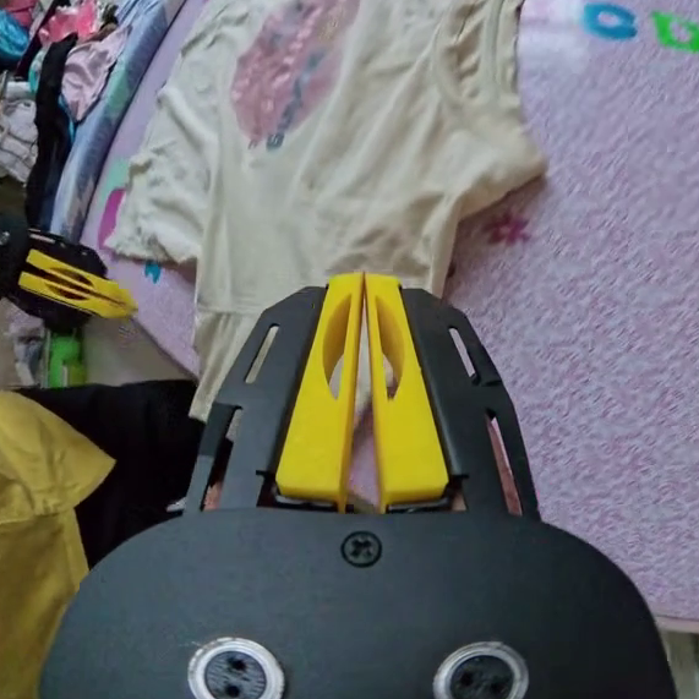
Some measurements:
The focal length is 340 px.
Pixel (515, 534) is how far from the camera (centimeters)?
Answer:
I'd estimate 5.1 cm.
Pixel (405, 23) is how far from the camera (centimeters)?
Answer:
I'd estimate 23.9 cm.
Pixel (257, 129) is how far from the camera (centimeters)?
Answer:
I'd estimate 33.9 cm.
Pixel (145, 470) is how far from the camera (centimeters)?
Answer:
I'd estimate 42.7 cm.
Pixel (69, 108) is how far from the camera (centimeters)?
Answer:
I'd estimate 66.0 cm.
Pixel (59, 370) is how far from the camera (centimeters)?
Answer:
I'd estimate 248.1 cm.
